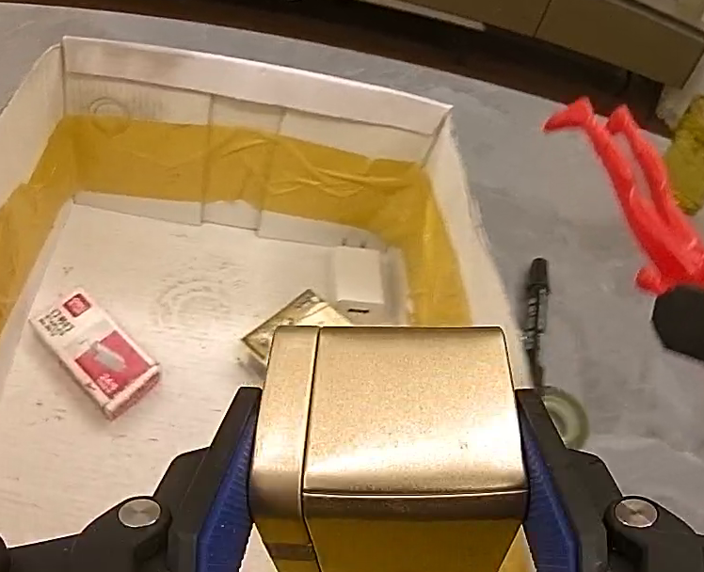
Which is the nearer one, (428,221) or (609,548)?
(609,548)

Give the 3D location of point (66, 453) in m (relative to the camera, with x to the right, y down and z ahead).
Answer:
(-0.140, 0.083, 0.251)

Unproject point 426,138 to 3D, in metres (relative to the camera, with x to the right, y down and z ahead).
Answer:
(0.042, -0.083, 0.319)

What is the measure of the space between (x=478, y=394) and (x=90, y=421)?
0.736 feet

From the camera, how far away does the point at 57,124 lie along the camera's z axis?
0.289 metres

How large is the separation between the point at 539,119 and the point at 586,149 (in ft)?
0.197

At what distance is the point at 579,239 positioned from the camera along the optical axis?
1.517ft

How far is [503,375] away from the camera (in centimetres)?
11.6

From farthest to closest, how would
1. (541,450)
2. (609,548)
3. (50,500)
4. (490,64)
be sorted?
(490,64), (50,500), (541,450), (609,548)

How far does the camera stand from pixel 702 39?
146.2cm

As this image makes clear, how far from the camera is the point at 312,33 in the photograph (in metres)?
1.515

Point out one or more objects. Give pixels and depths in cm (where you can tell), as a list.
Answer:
- gold tin box [392,442]: 10.6 cm
- white container [247,85]: 28.7 cm
- small gold-edged box [294,320]
- red-and-white packet [96,353]: 27.4 cm
- white charger [357,280]: 34.3 cm
- green tape roll [567,414]

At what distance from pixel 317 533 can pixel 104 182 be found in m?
0.297

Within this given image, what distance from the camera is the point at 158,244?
13.70 inches

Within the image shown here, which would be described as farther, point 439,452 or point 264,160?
point 264,160

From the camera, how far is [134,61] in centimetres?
27.4

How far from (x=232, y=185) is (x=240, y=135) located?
3.9cm

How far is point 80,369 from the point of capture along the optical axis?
0.266 metres
